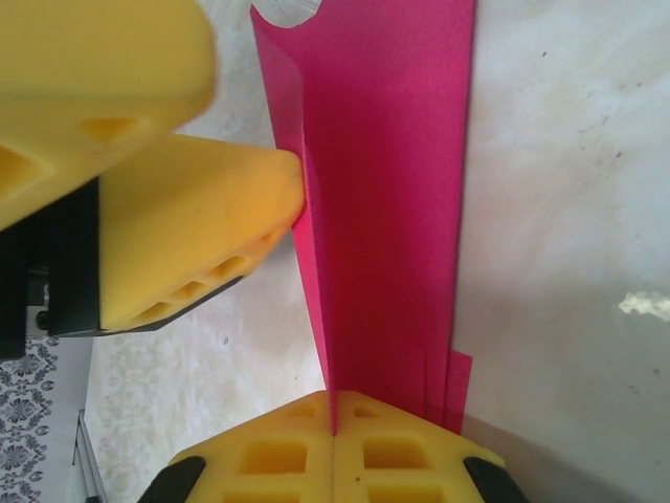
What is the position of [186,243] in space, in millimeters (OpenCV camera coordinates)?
(-35, -3, 96)

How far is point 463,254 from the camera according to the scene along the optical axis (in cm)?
8.3

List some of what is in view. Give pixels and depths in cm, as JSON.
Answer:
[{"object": "paper", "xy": [387, 189], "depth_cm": 9.6}]

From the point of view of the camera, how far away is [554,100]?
0.072 m

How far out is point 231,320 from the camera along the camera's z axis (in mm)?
171

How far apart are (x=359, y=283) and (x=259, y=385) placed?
2.71 inches

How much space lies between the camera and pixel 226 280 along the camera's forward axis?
0.111 meters

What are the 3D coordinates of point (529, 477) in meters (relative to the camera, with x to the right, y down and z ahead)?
(0.032, 0.037, 0.068)

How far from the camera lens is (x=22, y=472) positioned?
518 millimetres

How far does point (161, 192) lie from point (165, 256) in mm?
15

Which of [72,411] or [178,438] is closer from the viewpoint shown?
[178,438]

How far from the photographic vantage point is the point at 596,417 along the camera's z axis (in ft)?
0.200

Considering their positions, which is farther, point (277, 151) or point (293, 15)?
point (293, 15)

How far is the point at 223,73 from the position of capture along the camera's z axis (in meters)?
0.219

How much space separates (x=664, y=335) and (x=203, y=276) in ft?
0.296

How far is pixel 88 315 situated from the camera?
9.9cm

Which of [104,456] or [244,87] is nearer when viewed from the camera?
[244,87]
